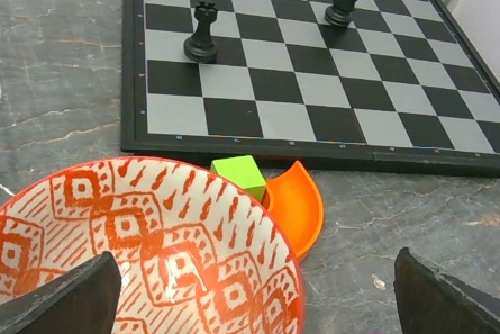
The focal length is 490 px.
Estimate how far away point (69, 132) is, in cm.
29.7
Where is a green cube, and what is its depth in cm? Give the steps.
Location: (237, 168)
Opposite edges: (224, 158), (265, 185)
Size in the image = √((265 - 224)² + (185 - 158)²) = 49 px
Actual size ≈ 2.9 cm
Distance = focal length · actual size / size in the image = 490 · 2.9 / 49 = 29.0 cm
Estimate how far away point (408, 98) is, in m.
0.370
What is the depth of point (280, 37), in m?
0.379
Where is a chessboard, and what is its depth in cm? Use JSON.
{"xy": [366, 95], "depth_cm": 35.7}
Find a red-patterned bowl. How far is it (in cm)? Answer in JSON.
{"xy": [208, 325], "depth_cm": 20.3}
